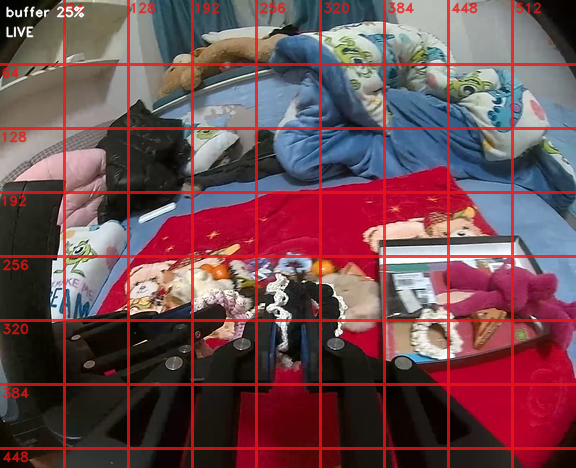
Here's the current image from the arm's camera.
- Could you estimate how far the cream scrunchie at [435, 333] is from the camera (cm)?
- 21.5 cm, roughly.
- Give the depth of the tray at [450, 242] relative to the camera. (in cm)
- 29.8 cm, roughly.
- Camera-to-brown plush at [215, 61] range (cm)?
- 80.7 cm.
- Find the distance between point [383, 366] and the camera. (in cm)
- Estimated at 6.8 cm.
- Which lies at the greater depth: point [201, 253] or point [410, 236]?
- That would be point [201, 253].
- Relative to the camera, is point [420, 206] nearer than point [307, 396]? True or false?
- false
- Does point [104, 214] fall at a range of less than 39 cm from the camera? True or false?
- false
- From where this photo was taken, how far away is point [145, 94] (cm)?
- I'd say 91.8 cm.
